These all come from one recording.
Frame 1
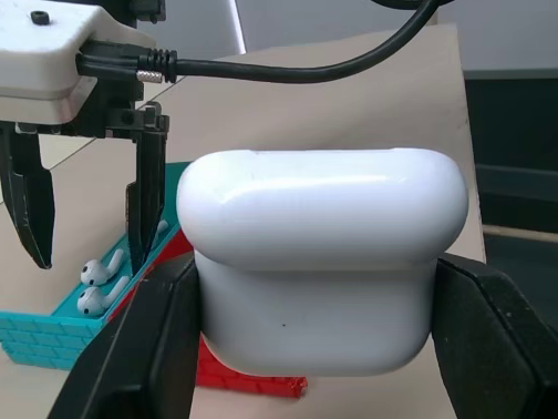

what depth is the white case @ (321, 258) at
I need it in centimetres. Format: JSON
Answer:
{"result_cm": 7}
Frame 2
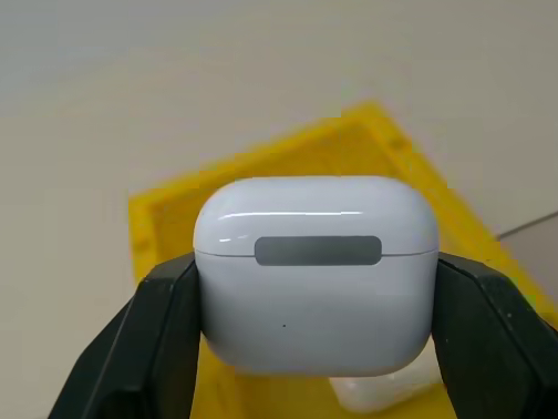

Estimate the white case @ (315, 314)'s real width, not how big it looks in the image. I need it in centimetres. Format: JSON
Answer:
{"result_cm": 5}
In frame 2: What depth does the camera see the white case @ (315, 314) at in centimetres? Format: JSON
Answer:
{"result_cm": 8}
